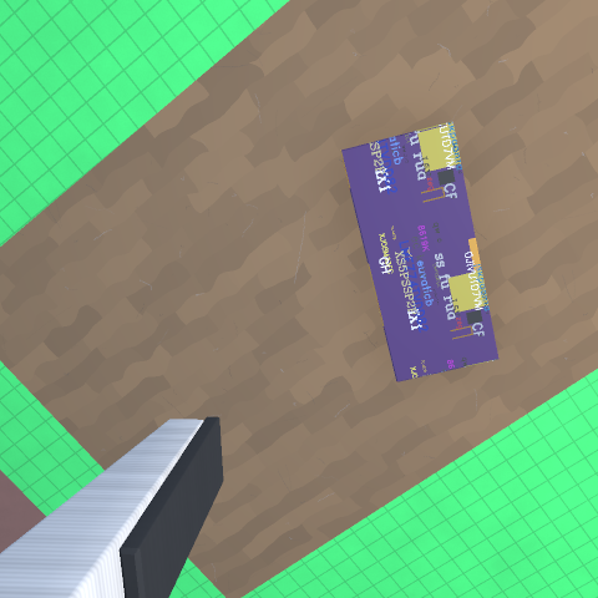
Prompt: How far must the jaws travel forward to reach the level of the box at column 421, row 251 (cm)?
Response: 24

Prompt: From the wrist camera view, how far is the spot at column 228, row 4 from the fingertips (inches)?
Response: 13

